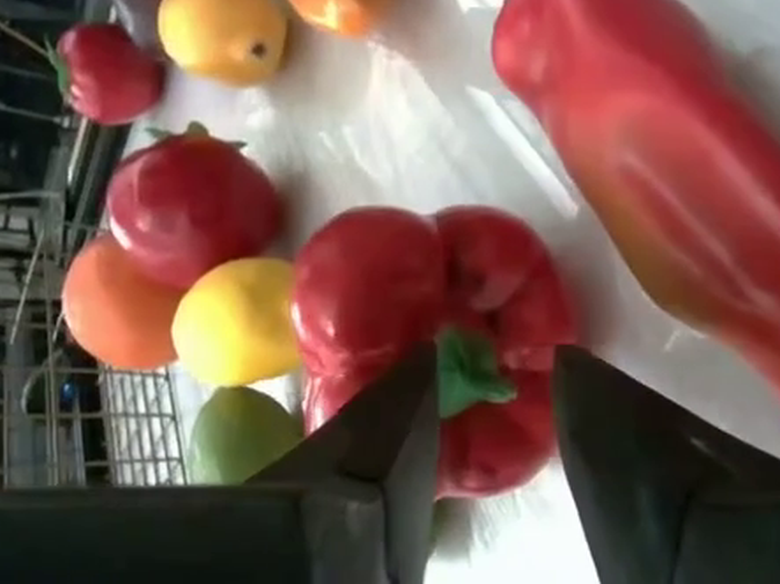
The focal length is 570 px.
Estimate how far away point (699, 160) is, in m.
0.10
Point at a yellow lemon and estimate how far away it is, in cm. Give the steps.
Pixel: (231, 329)
Opposite edges: (229, 263), (239, 384)
Size in pixels = √((239 − 229)² + (384 − 263)²) = 121 px
Physical size ≈ 4.6 cm
Depth = focal length × physical size ÷ size in pixels = 570 × 4.6 ÷ 121 = 21.7 cm
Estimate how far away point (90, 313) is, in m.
0.28
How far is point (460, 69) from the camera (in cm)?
18.5
